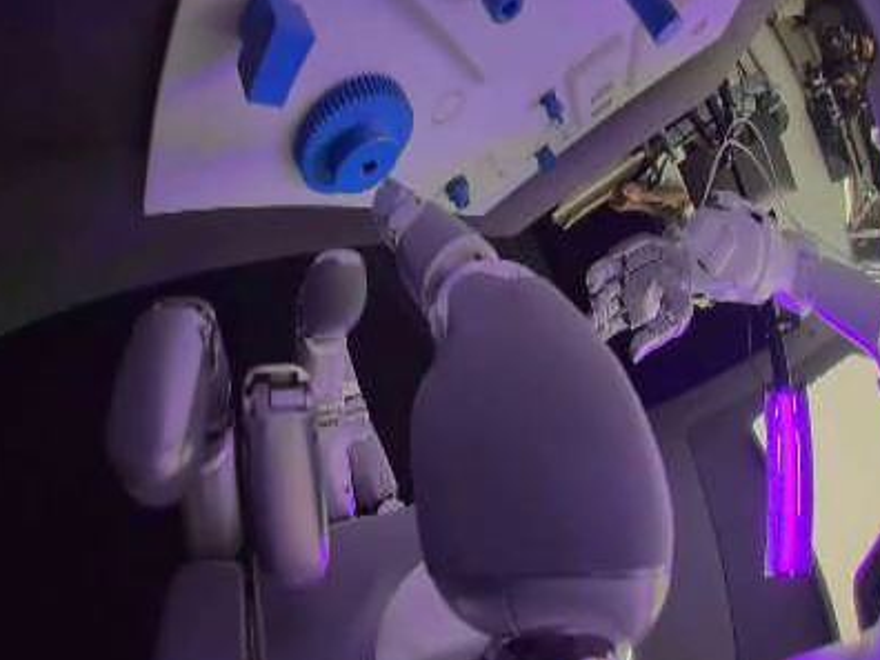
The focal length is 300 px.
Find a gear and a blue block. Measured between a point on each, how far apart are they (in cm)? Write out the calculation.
Gear: at (352, 132), depth ≈ 12.1 cm
Blue block: at (274, 41), depth ≈ 5.6 cm
Gap across the image ≈ 1.7 cm
Depth gap = 12.1 - 5.6 = 6.5 cm
Straight-line distance = √(gap across the image² + depth gap²) = √(1.7² + 6.5²) = 6.7 cm
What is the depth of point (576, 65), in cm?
16.5
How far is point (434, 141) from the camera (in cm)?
18.8
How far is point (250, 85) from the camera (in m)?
0.06
